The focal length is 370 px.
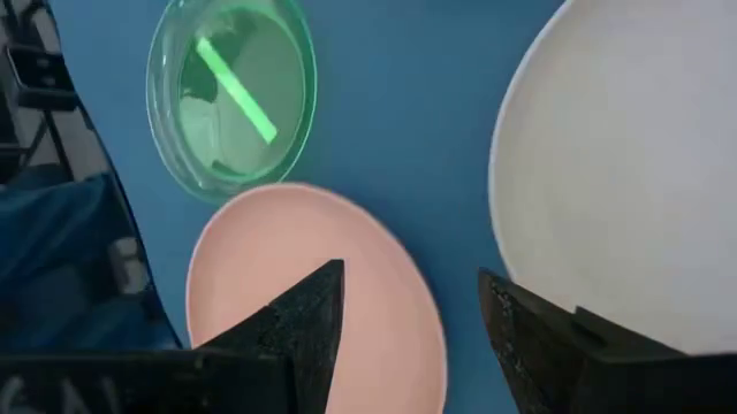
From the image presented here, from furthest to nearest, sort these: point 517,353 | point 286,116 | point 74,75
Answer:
point 74,75 → point 286,116 → point 517,353

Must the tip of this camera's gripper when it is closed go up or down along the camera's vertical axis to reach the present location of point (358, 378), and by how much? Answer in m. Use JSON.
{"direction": "down", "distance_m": 0.100}

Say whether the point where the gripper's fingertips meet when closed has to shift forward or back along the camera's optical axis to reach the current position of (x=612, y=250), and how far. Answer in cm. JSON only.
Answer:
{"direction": "forward", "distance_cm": 6.1}

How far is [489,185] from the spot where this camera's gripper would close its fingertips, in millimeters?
93

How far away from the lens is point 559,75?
0.17 m

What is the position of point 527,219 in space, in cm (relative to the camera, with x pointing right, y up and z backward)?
(7.6, -0.4, -17.9)

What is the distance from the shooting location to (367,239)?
238mm

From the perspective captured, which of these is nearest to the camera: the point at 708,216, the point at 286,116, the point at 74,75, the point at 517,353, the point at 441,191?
the point at 517,353

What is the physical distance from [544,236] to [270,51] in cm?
21.0

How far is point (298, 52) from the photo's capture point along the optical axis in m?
0.25

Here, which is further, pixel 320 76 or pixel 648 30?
pixel 320 76

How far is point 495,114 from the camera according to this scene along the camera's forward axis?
20.1 cm

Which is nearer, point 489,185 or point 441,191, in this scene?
point 489,185

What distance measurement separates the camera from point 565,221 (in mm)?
175

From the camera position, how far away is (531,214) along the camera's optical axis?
179 millimetres

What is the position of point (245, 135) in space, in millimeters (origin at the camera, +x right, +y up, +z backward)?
(-91, 55, -273)

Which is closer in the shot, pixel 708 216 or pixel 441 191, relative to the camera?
pixel 708 216

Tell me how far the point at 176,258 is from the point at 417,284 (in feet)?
0.77

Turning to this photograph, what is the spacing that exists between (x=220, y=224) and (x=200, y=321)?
8.9 centimetres

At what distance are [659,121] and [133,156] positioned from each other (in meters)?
0.39

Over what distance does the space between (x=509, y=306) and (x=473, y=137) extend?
0.463 feet

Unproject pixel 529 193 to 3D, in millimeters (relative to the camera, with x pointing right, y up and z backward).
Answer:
(77, 8, -179)

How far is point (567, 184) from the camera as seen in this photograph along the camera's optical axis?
0.18 metres

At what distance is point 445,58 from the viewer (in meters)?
0.21

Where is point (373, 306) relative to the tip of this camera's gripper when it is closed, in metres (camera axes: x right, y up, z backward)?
(-0.008, -0.046, -0.140)

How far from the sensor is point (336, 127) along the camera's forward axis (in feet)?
0.80

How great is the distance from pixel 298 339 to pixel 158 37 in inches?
12.85
